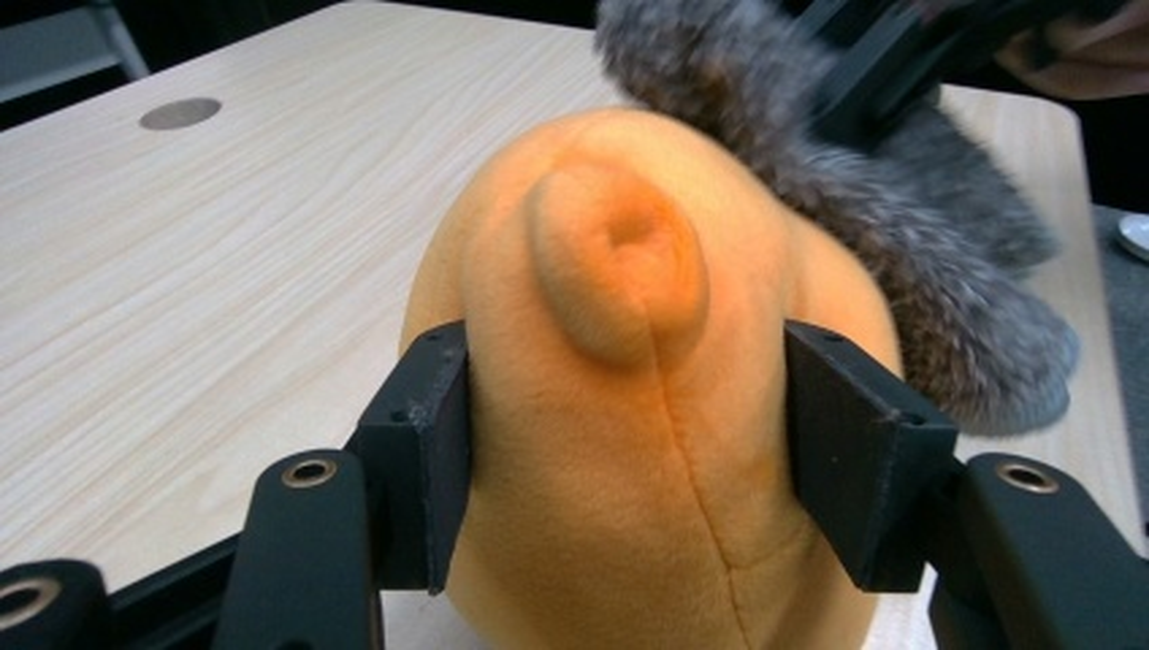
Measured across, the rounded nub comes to 0.022 meters.
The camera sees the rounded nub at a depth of 0.077 meters.
